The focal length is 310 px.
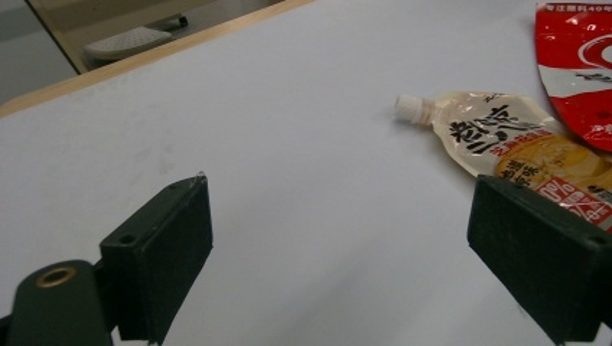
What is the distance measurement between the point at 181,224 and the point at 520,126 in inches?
9.15

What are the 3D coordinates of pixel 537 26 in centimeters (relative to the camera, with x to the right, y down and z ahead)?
(23.3, -14.8, 31.3)

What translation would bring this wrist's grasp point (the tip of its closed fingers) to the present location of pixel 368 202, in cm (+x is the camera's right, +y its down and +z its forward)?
(3.0, 1.1, 8.4)

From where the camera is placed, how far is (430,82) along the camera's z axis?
0.278 m

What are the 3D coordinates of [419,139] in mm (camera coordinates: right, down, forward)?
(84, -25, 232)

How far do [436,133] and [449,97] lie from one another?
47 mm

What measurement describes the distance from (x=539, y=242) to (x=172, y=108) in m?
0.291

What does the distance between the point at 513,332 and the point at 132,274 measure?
0.160 metres

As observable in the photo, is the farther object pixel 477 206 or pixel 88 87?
pixel 88 87

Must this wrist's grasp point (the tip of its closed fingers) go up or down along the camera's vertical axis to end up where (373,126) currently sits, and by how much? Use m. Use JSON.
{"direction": "up", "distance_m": 0.044}

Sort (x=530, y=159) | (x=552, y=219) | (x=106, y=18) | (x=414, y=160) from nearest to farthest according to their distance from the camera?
(x=552, y=219) → (x=530, y=159) → (x=414, y=160) → (x=106, y=18)

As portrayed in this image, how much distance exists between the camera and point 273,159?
0.232m

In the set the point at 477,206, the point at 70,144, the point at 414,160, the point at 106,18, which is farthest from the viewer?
the point at 106,18

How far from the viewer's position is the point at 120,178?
235 mm

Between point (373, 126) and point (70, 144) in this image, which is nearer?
point (373, 126)

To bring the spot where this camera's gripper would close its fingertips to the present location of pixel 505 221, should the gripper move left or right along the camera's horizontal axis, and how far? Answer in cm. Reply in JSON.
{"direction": "right", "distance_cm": 4.2}

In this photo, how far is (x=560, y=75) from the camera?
26.1 centimetres

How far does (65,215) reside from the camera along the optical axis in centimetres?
21.4

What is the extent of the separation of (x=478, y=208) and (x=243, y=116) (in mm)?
217

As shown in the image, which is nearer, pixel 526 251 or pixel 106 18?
pixel 526 251

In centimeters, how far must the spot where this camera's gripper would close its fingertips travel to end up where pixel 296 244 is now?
7.9

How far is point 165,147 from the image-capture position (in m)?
0.253

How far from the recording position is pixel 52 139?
27.6 centimetres

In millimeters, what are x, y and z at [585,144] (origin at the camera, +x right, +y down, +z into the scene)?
(179, -18, 200)

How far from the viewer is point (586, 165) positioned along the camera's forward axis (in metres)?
0.175

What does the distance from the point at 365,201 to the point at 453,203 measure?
5.3cm

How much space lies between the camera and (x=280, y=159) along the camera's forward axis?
0.232 m
